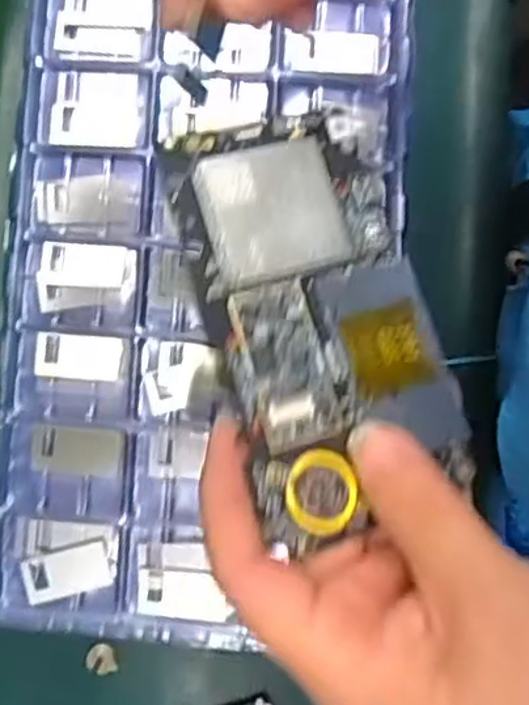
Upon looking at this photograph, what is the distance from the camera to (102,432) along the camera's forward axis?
0.410 meters

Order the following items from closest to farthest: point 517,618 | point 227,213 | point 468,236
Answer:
1. point 517,618
2. point 227,213
3. point 468,236

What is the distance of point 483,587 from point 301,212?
0.111 meters

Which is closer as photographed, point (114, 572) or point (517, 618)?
point (517, 618)

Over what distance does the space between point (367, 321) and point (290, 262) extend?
2.9 centimetres

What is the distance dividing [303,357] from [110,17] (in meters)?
0.261

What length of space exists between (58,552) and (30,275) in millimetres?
141

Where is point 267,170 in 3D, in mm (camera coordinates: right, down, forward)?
(1, -56, 243)

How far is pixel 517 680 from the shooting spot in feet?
0.676

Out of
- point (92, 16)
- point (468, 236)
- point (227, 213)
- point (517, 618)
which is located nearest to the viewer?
point (517, 618)

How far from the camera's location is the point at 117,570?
0.419 metres

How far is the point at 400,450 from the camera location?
0.229m

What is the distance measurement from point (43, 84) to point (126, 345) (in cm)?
14.7

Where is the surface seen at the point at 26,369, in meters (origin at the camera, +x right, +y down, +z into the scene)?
(-0.125, 0.009, 0.417)

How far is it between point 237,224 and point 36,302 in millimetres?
207

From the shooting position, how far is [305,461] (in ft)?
0.764

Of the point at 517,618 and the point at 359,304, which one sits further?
the point at 359,304

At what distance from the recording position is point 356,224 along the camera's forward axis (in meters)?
0.251

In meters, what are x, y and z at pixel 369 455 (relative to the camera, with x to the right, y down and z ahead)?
(0.028, 0.027, 0.228)

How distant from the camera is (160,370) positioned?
1.361ft

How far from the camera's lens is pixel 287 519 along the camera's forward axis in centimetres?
23.2

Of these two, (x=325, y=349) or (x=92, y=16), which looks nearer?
(x=325, y=349)

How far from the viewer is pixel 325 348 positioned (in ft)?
0.793
